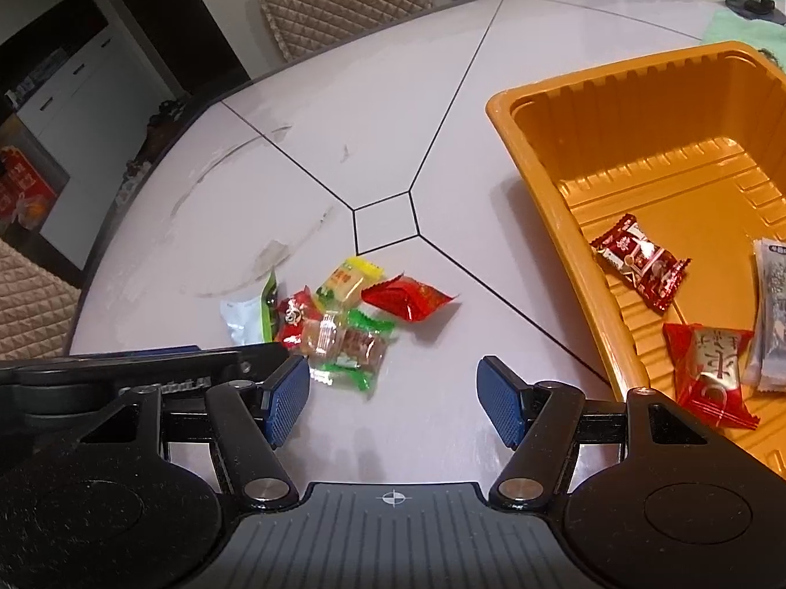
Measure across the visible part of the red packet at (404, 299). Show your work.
True size ≈ 2.3 cm
Edges: (397, 316), (414, 279)
Size in pixels = √((414 − 397)² + (316 − 279)²) = 41 px
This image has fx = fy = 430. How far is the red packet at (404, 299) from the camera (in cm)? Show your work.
Depth = focal length × true size / size in pixels = 430 × 2.3 / 41 = 24.1 cm
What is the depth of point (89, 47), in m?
1.951
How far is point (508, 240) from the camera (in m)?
0.263
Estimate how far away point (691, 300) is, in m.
0.193
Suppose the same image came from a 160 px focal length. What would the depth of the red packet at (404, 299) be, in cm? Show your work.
Depth = focal length × true size / size in pixels = 160 × 2.3 / 41 = 9.0 cm
